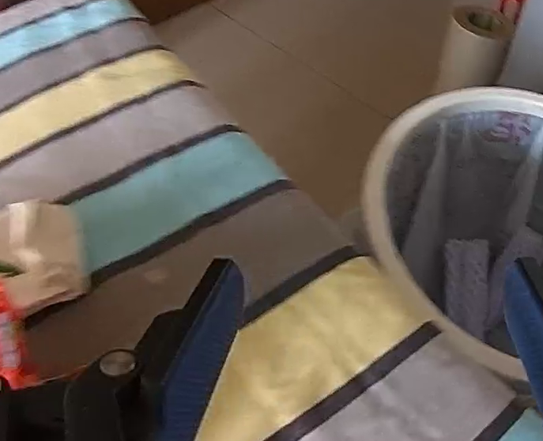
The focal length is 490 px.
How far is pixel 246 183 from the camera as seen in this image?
0.249 metres

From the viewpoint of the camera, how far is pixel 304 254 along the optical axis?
22.4cm

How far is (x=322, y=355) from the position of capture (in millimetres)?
194

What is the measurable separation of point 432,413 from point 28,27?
0.393m

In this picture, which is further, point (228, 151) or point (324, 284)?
point (228, 151)

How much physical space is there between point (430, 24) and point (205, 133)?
4.037ft

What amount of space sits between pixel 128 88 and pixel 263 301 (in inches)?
6.75

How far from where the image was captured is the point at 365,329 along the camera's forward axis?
0.200 metres

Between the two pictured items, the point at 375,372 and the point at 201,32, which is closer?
the point at 375,372

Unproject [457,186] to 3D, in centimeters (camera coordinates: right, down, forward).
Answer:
(16.0, -2.7, 39.9)

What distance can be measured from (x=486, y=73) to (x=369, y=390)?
2.719 feet

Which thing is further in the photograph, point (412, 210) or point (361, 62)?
point (361, 62)

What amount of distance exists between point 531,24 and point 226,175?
554mm

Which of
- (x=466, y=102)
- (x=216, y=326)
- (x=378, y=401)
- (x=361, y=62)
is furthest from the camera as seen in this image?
(x=361, y=62)

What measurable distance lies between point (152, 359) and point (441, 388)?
13.8cm

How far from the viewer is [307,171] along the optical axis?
948 mm

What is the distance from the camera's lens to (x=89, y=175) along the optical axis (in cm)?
25.4

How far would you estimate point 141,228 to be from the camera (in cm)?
23.3

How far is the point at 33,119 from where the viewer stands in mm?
282

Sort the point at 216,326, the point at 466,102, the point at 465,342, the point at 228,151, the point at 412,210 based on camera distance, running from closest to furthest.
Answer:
1. the point at 216,326
2. the point at 465,342
3. the point at 228,151
4. the point at 466,102
5. the point at 412,210

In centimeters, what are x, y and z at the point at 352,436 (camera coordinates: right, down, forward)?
(2.7, 8.4, 17.3)

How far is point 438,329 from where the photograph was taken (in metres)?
0.202

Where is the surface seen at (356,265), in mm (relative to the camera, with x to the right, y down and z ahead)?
(38, 21, 220)
